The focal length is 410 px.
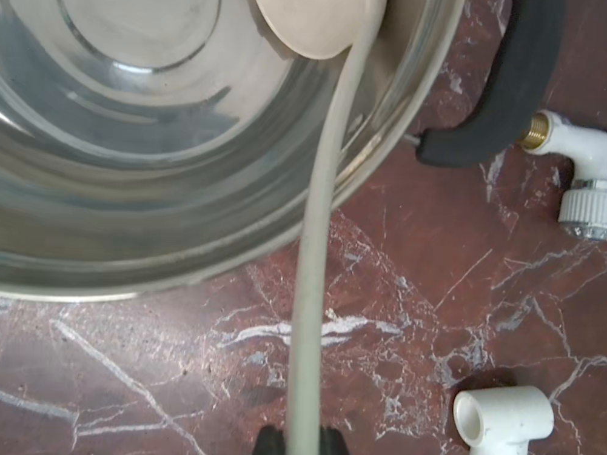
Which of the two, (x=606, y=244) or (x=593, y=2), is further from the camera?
(x=606, y=244)

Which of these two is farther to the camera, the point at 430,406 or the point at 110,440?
the point at 430,406

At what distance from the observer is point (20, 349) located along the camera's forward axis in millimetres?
242

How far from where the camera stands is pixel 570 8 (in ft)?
0.94

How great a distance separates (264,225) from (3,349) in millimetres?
195

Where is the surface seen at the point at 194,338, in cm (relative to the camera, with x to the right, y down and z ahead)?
(-7.0, 6.6, 26.4)

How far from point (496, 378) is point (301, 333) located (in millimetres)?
292

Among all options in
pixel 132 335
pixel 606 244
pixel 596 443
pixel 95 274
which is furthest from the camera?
pixel 596 443

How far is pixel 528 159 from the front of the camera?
29.7 centimetres

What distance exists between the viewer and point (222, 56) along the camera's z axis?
0.24 meters

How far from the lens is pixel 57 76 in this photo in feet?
0.73

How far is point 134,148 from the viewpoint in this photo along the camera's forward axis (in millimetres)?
234

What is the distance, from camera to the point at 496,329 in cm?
31.5

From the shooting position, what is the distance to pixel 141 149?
23.5cm

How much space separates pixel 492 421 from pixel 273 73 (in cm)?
26.3

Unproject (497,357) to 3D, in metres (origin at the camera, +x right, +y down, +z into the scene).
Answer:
(0.151, 0.094, 0.320)

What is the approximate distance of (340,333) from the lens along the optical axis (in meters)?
0.29

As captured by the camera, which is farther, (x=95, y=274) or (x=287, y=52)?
(x=287, y=52)

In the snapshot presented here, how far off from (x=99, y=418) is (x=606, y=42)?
0.43 meters

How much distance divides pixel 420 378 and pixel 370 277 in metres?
0.09

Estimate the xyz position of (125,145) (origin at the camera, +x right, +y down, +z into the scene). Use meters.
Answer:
(-0.102, -0.044, 0.233)

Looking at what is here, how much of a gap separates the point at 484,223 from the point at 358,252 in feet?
0.32

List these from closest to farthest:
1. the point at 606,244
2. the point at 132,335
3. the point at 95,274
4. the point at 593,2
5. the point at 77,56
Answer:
the point at 95,274 < the point at 77,56 < the point at 132,335 < the point at 593,2 < the point at 606,244
